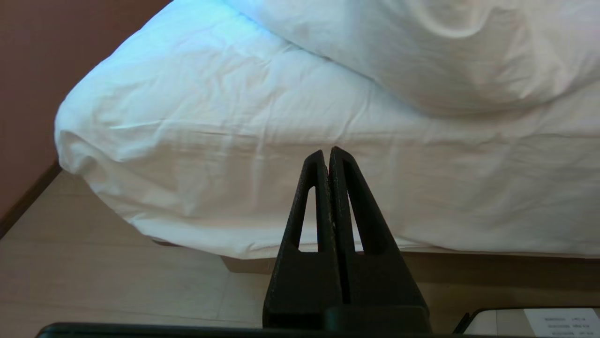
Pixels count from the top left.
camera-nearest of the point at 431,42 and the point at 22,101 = point at 431,42
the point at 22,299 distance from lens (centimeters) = 88.8
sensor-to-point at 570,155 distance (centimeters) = 35.8
